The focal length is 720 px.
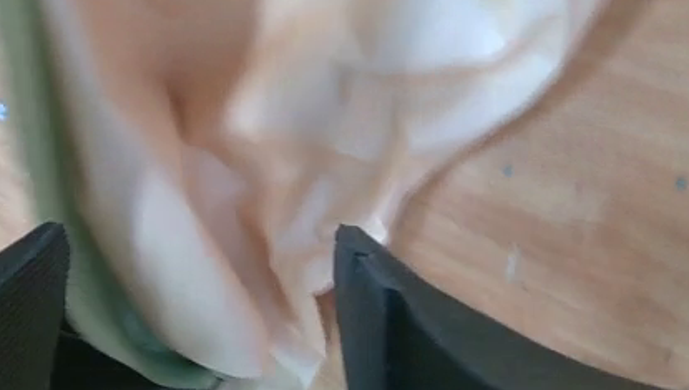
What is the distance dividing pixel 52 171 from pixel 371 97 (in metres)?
0.10

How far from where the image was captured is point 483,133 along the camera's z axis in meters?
0.22

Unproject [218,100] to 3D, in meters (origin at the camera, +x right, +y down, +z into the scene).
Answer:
(-0.043, -0.032, 0.235)

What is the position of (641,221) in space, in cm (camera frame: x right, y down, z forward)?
(8.2, 0.7, 21.6)

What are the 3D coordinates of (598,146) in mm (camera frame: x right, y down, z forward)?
(72, -14, 219)

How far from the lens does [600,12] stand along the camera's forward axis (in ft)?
0.71

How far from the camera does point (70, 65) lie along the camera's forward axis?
180mm

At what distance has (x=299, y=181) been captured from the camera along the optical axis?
24.2cm

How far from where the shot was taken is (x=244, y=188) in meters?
0.24

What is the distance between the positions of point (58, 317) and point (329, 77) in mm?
118

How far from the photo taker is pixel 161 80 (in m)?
0.23

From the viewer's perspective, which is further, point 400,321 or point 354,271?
point 354,271

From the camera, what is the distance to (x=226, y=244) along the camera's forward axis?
244 mm

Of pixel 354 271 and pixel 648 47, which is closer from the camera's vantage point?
pixel 354 271

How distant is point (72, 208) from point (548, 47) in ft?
0.45

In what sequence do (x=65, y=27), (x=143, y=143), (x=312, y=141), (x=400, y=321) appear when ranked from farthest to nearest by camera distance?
(x=312, y=141)
(x=143, y=143)
(x=65, y=27)
(x=400, y=321)

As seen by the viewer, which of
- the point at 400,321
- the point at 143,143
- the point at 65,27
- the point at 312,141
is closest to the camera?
the point at 400,321

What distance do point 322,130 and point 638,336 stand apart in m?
0.11

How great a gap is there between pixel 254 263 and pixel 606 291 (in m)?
0.11

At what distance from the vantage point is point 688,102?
0.21 m

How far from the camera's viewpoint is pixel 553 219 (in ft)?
0.74

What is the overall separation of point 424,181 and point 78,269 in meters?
0.11

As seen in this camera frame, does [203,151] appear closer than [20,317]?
No
